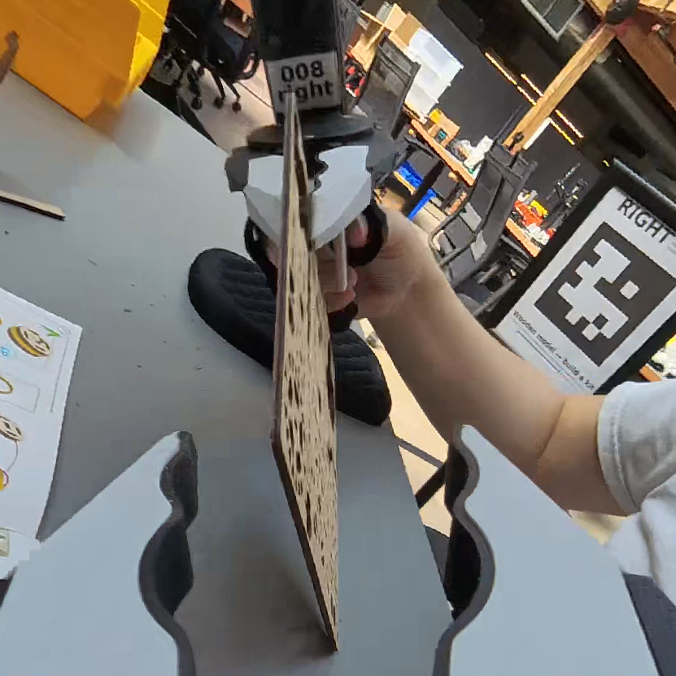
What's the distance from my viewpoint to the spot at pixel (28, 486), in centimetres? about 24.1 centimetres
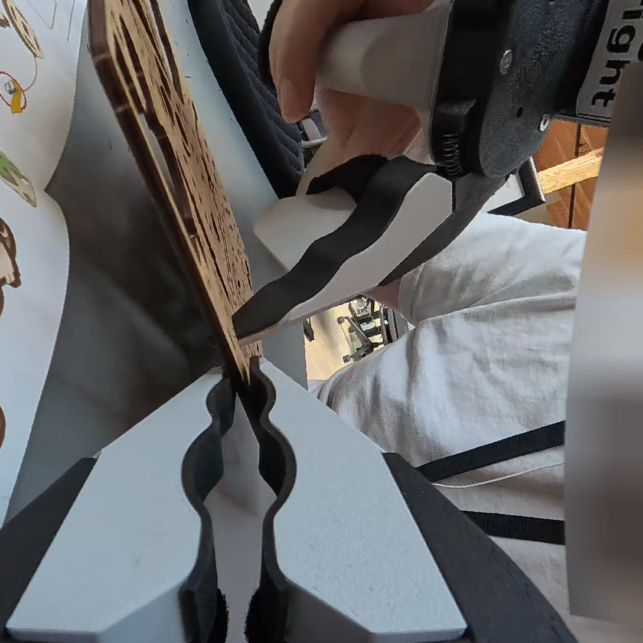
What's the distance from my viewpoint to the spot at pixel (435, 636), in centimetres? about 6.0 centimetres
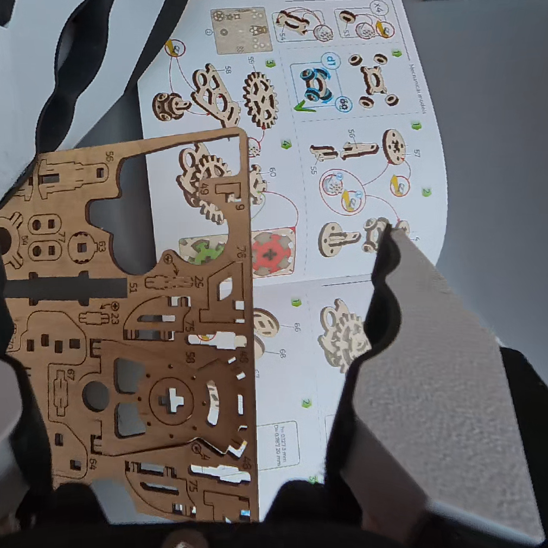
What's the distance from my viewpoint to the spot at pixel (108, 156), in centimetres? about 13.8 centimetres
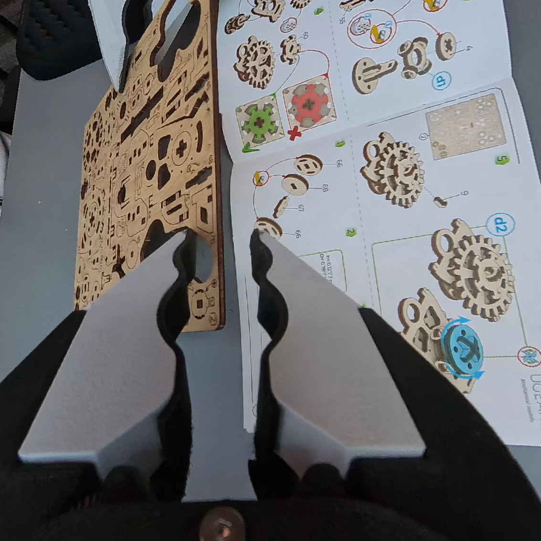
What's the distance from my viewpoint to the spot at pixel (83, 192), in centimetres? about 27.0 centimetres
